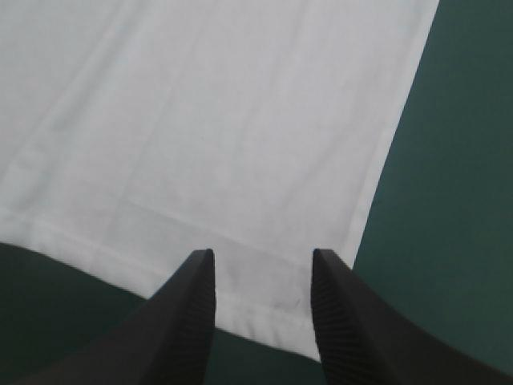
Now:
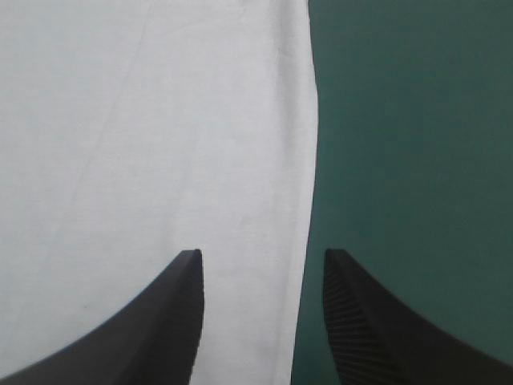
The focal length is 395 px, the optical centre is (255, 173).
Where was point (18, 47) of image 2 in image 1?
out of view
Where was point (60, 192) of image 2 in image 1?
[161, 101]
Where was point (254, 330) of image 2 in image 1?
hidden
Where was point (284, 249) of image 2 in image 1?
[366, 186]
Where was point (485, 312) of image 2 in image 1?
out of view
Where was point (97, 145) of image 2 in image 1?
[195, 58]
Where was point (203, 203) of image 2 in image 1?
[292, 130]
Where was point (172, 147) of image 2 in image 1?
[267, 70]
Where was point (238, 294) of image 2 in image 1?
[317, 220]
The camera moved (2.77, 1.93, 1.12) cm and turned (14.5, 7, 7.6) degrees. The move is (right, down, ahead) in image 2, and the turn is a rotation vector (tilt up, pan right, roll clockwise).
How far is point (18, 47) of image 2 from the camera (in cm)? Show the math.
In image 1: out of view, so can't triangulate
Depth: about 33.6 cm
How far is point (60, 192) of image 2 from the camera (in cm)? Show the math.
In image 1: (161, 101)
Lens distortion: small
Without the rotation = (161, 101) rotated by (-14.5, -7, -7.6) degrees = (107, 218)
Shift in x = 107 - 60 = 47 px
Pixels from centre = 107 - 255 = -148 px
Depth = (focal length * move right - pixels from centre * move ahead) / shift = (395 * 2.77 - (-148) * 1.12) / 47 = (1094.15 - (-165.76)) / 47 = 1259.91 / 47 = 26.8 cm
